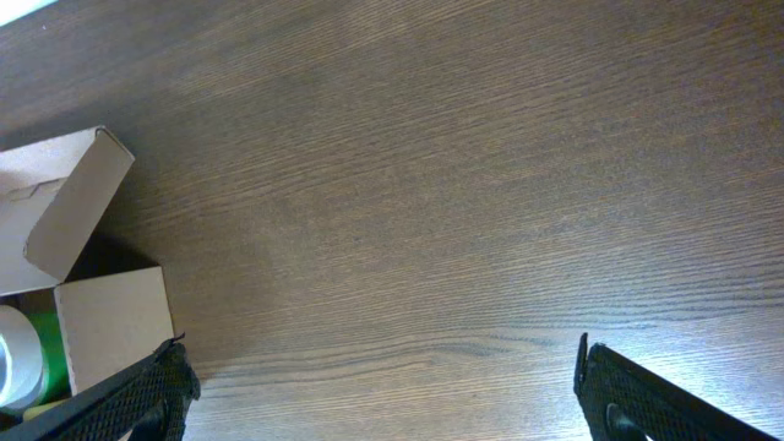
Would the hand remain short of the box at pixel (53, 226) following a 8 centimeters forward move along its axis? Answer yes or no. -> yes
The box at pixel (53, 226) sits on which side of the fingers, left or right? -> Left, that's it.
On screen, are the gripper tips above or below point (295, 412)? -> In the photo, the gripper tips are above point (295, 412).
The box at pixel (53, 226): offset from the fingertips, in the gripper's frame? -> Go 24.7 centimeters to the left, 5.3 centimeters down and 18.6 centimeters forward.
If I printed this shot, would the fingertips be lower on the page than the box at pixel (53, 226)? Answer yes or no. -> Yes.
